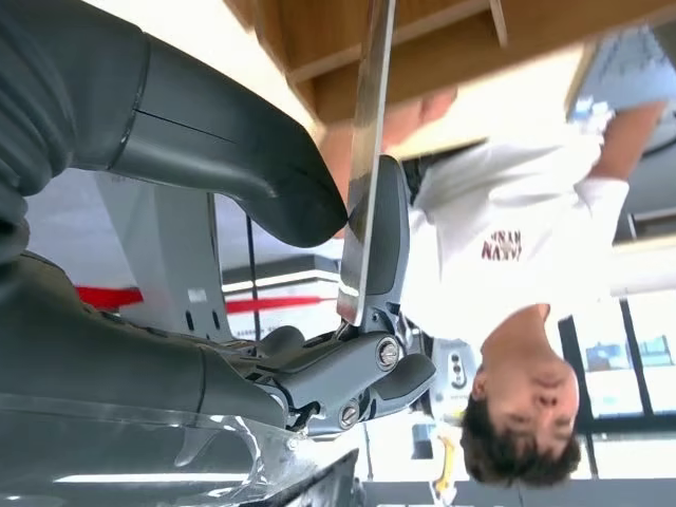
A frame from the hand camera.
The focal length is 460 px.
Tell me how far into the scene pixel column 423, row 267 sits, measured from the camera. Answer in inches. Spell it out. -> Thirty-five inches.
what is distance of pixel column 472, row 303 to the camera
Answer in inches. Spell it out. -> Thirty-six inches.
What's the depth of pixel column 592, row 287 in this frame? Answer in inches. Spell it out. -> Thirty-six inches.
What is the distance between the camera and pixel column 561, row 302? Answer in inches. Spell it out. -> Thirty-six inches.
Pixel column 306, row 258 is how far from the camera? Answer in inches. Spell it out. -> Two hundred thirteen inches.
I'm trying to tell which is farther from the camera, pixel column 431, row 270 or pixel column 458, row 397. -> Pixel column 458, row 397.
How far does pixel column 561, row 302 sit from pixel column 306, row 258? Answer in inches. Spell it out. -> One hundred seventy-nine inches.
